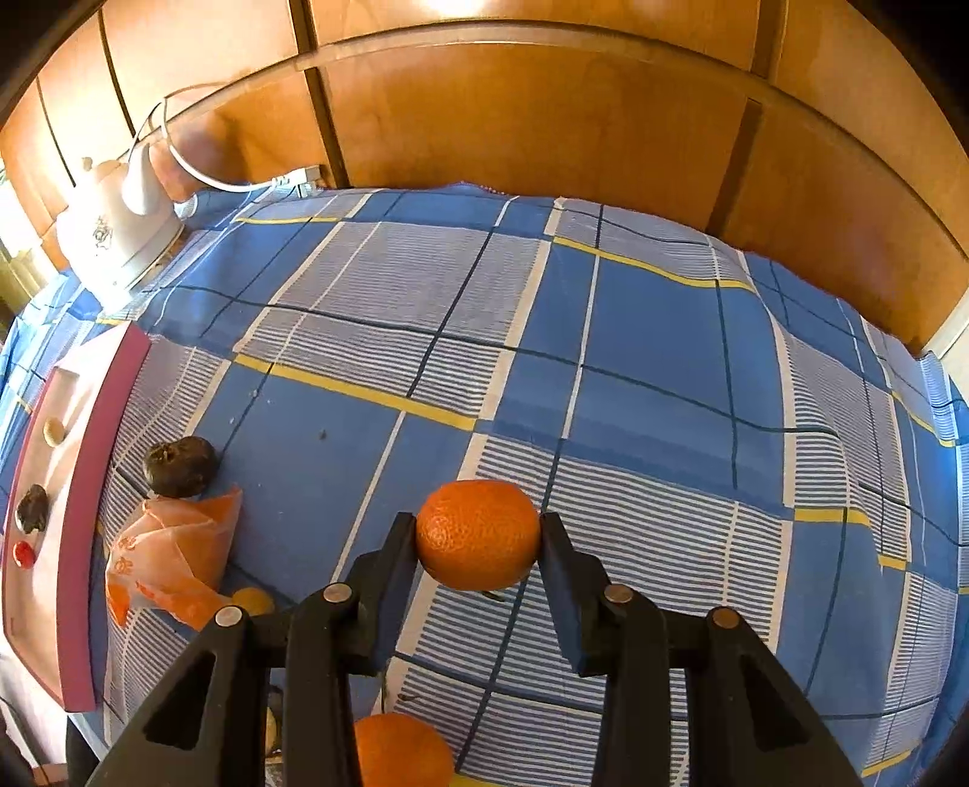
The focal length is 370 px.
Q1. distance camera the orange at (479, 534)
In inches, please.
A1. It's roughly 4.0 in from the lens.

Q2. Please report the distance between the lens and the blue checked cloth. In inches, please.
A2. Its depth is about 6.6 in.

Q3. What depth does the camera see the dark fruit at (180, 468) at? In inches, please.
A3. Approximately 5.6 in.

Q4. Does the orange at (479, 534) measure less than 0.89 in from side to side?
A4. No

